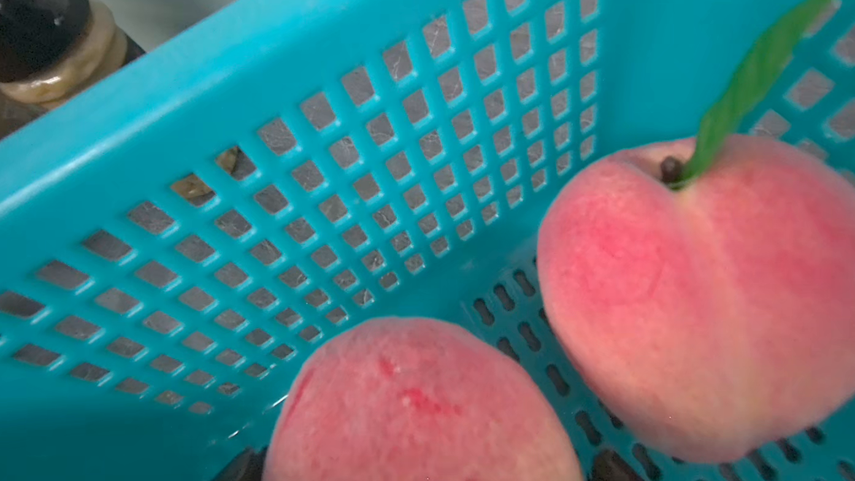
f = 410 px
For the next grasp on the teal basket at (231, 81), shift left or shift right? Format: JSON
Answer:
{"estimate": "left"}
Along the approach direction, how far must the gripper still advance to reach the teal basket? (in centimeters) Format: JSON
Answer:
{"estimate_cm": 1.8}
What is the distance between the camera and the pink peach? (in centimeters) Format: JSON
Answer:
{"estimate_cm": 7.2}
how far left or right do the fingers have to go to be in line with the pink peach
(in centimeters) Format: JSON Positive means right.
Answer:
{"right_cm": -0.2}
